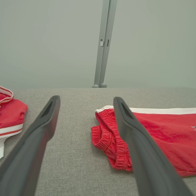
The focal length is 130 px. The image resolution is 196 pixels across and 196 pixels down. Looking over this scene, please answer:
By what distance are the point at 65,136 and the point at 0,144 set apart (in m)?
0.11

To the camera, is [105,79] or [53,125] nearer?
[53,125]

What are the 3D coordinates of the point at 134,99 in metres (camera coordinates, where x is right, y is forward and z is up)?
(0.108, 0.421, -0.005)

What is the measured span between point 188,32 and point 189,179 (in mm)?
841

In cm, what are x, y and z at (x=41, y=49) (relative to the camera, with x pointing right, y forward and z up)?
(-26.9, 60.3, 23.5)

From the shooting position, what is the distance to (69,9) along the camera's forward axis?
0.56m

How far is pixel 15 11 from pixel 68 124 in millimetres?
552

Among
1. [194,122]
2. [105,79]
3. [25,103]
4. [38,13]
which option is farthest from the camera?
[105,79]

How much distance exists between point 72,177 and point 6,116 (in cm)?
15.9

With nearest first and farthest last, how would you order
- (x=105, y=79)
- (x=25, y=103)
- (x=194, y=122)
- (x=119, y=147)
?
(x=119, y=147)
(x=25, y=103)
(x=194, y=122)
(x=105, y=79)

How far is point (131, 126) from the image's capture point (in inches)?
3.07

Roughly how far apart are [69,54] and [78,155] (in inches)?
21.51

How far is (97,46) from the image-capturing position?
26.70 inches

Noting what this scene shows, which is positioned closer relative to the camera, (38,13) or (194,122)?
(194,122)

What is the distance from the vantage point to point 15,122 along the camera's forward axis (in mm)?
217

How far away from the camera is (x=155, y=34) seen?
0.74 metres

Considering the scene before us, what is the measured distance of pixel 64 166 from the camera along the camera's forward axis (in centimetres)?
20.5

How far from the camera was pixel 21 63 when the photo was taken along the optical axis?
605 millimetres

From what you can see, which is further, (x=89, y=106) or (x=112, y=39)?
(x=112, y=39)

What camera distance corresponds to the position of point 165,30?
0.75m

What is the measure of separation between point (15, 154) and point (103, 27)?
2.275ft

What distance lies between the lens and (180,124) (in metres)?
0.32

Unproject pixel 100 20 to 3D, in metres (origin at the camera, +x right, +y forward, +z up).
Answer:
(0.013, 0.618, 0.367)
